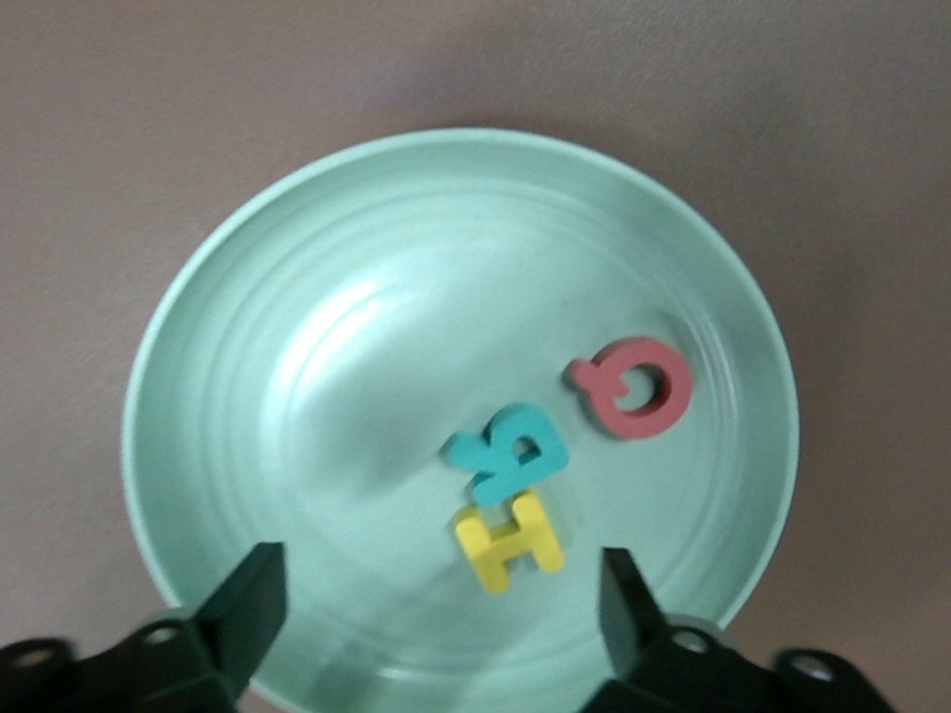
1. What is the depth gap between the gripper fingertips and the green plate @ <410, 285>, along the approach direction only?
0.8 in
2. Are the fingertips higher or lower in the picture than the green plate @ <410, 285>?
lower
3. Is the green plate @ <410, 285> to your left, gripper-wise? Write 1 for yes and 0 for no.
1
